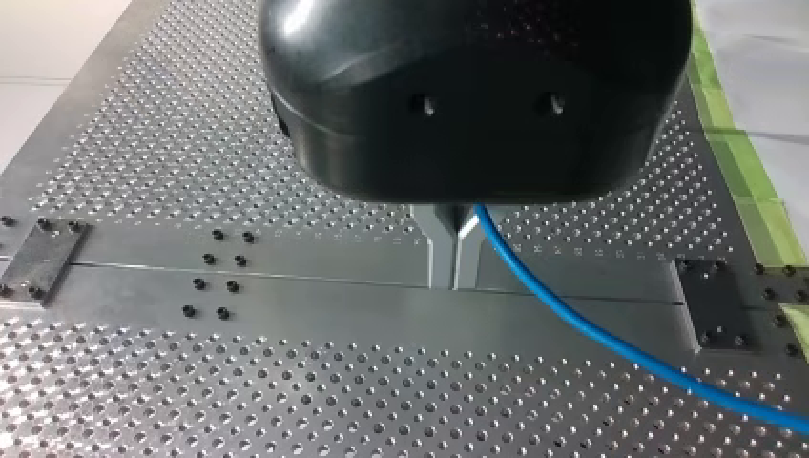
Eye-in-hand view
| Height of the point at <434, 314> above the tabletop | 0.000 m |
